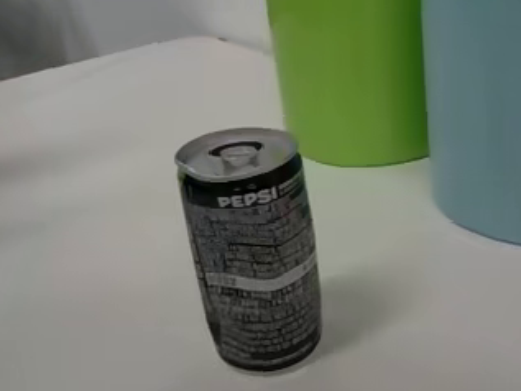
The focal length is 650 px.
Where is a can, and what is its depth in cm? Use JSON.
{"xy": [247, 209], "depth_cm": 26.0}
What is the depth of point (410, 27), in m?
0.444
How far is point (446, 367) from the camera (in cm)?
29.4
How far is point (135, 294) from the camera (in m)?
0.371
